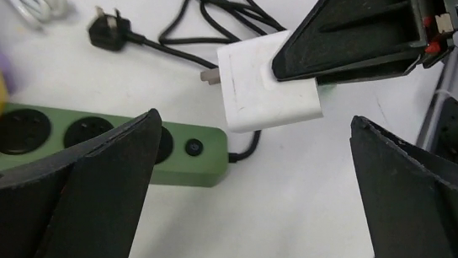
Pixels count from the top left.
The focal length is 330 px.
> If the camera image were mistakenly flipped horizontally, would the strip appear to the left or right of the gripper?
right
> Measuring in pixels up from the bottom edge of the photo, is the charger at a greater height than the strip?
yes
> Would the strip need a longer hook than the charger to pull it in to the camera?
yes
